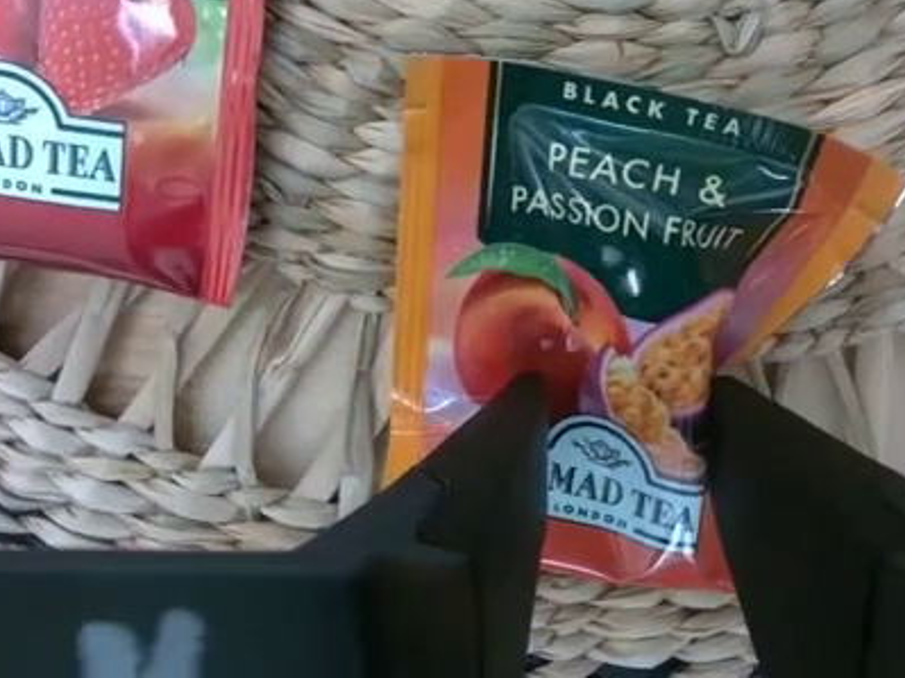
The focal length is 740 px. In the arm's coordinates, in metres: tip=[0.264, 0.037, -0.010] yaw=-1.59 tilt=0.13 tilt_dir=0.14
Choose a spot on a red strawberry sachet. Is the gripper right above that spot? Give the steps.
Red strawberry sachet: pixel (57, 69)
Where the gripper would land: (627, 399)
Gap right in the picture ≈ -0.077 m
Gap up in the picture ≈ 0.048 m
Picture right, in the arm's axes = (cos(yaw), sin(yaw)) = (cos(-1.59), sin(-1.59)) = (-0.019, -1.000)
Picture up, in the arm's axes = (-sin(yaw), cos(yaw)) = (1.000, -0.019)
Move = gap right × picture right + gap up × picture up = -0.077 × (-0.019, -1.000) + 0.048 × (1.000, -0.019) = (0.049, 0.076) m
New position = tip + move = (0.264, 0.037) + (0.049, 0.076) = (0.313, 0.113) m
Length of the move = √(0.049² + 0.076²) = 0.090 m
Lined up (within 0.02 m)? 0.090 ≥ 0.02, so no
